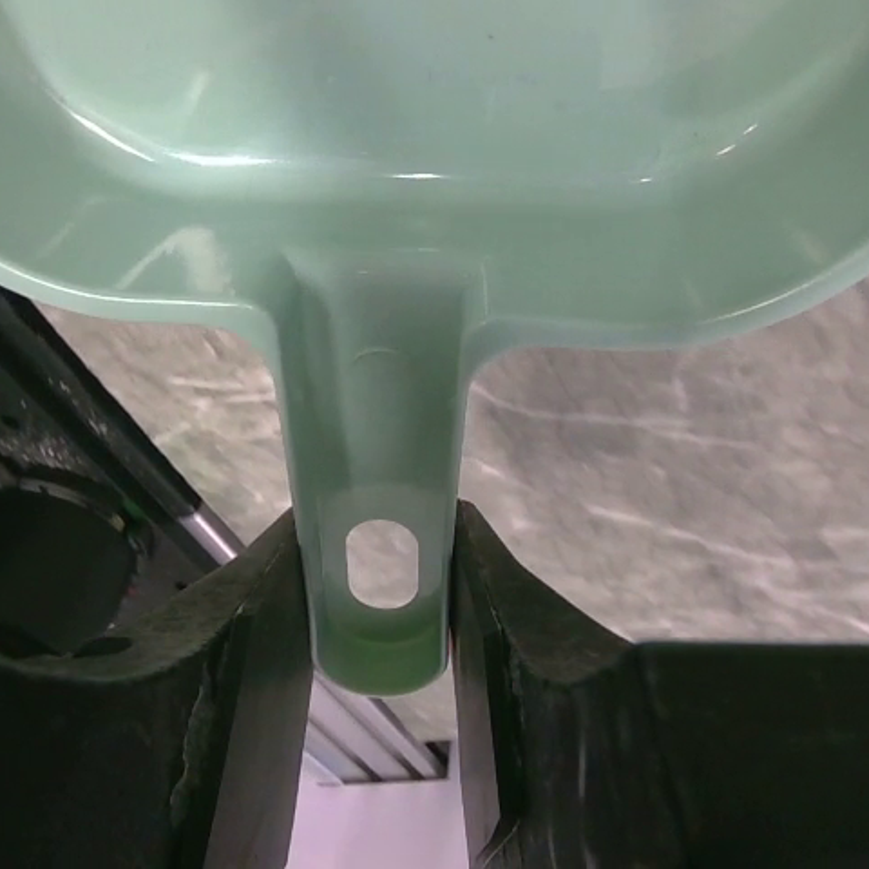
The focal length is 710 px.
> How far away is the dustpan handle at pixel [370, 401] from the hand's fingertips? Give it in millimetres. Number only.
52
